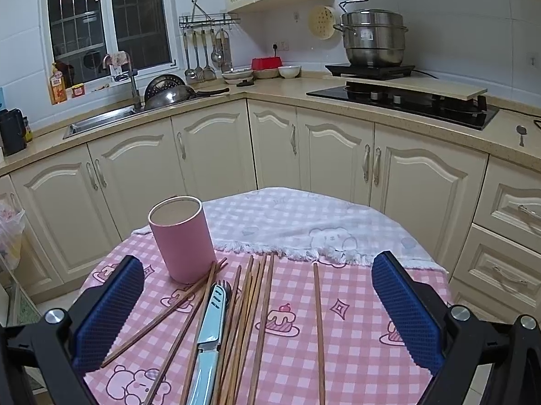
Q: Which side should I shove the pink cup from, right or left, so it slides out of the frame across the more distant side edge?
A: Left.
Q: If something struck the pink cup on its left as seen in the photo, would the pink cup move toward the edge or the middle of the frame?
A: The middle.
